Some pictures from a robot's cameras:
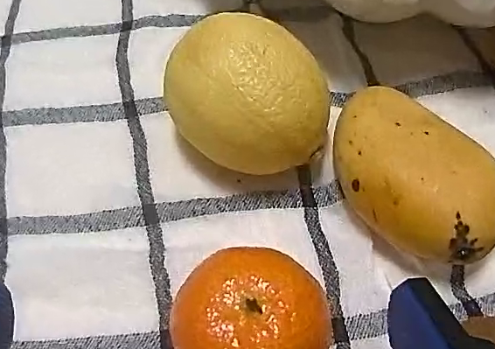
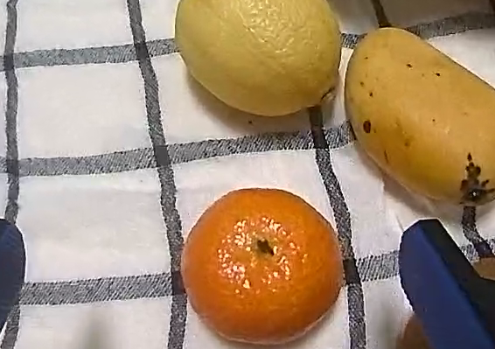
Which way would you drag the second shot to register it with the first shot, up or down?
Down.
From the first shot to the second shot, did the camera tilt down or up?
Down.
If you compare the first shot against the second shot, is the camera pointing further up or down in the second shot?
Down.
